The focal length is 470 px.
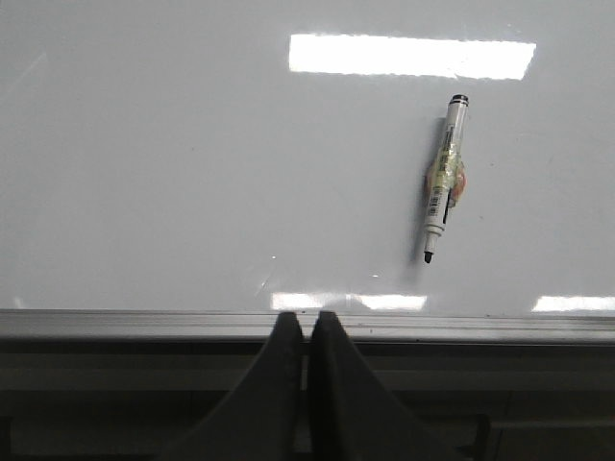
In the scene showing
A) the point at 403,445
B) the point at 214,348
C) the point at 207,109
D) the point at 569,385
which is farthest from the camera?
the point at 569,385

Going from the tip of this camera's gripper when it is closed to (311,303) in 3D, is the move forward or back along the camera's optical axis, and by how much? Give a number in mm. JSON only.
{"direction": "forward", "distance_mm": 222}

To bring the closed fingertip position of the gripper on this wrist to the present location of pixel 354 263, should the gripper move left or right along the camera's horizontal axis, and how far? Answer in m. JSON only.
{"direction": "right", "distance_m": 0.034}

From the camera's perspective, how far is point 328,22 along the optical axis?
1.293 ft

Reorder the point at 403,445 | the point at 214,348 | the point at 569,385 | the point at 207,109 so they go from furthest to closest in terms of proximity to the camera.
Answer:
the point at 569,385 → the point at 207,109 → the point at 214,348 → the point at 403,445

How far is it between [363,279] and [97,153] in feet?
0.698

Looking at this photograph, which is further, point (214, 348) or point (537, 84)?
point (537, 84)

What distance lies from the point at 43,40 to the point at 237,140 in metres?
0.163

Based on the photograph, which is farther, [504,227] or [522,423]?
[522,423]

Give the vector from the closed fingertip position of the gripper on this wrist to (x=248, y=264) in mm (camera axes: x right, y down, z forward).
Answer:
(-42, 5, 222)

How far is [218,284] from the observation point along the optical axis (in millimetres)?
333

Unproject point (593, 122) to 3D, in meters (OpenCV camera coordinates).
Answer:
(0.240, -0.075, 0.403)

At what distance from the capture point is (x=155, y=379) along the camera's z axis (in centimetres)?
34.4

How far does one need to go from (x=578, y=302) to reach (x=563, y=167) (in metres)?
0.108

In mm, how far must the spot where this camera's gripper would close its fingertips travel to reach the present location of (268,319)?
220

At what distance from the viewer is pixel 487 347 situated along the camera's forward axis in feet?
1.145

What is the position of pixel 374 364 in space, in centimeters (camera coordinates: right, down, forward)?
(4.9, 11.3, 35.1)

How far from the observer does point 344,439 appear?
65mm

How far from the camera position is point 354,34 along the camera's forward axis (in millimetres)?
395

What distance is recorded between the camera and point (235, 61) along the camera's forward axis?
37.4 centimetres

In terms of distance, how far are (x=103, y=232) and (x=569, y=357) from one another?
357 millimetres

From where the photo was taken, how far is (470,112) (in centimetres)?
39.1

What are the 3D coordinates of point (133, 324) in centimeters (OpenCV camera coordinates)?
(-11.6, 7.5, 31.7)

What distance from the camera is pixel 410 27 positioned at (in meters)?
0.403

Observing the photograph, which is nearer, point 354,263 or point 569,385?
point 354,263

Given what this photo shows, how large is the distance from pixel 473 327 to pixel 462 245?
60mm

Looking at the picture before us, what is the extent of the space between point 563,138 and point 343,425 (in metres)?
0.398
